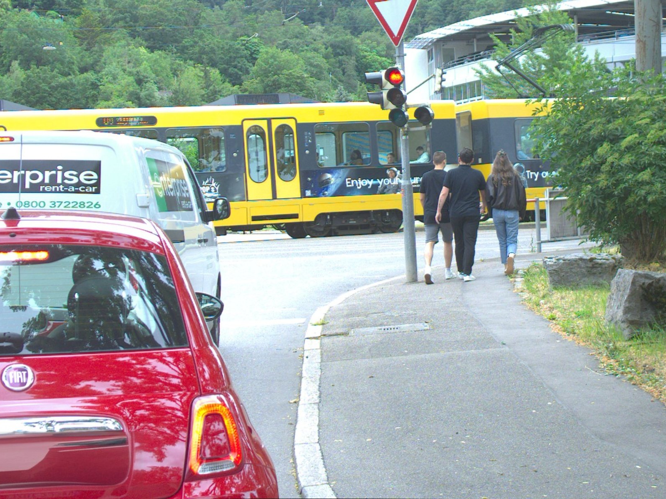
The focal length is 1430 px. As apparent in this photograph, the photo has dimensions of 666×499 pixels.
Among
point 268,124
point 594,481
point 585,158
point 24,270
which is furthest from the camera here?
point 268,124

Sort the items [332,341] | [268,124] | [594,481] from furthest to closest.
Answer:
[268,124]
[332,341]
[594,481]

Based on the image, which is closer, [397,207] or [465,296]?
[465,296]

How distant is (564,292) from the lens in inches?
616

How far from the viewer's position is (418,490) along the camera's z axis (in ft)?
23.4

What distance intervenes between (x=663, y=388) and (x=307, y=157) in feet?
87.5

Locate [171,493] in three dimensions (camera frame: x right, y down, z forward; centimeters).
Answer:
(-47, 70, 414)

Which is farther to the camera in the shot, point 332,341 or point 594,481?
point 332,341

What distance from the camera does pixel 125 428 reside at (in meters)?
4.17

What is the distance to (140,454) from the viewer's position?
4.14m

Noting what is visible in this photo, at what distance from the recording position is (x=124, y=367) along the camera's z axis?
4268 mm

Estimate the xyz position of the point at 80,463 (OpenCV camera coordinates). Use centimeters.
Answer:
(-72, 61, 409)

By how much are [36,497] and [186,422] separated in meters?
0.49

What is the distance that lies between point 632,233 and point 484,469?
11.3 meters

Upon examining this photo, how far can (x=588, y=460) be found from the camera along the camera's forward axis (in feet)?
24.9

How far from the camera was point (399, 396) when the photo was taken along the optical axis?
9.94 meters

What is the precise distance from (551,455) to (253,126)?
2812 cm

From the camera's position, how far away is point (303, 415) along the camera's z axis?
32.3 ft

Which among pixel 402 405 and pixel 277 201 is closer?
pixel 402 405

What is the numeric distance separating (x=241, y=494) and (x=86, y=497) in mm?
491

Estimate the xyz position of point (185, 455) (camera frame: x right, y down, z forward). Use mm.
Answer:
(-432, 598, 4166)

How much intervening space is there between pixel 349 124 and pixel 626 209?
1884cm

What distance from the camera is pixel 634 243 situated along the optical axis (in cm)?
1899
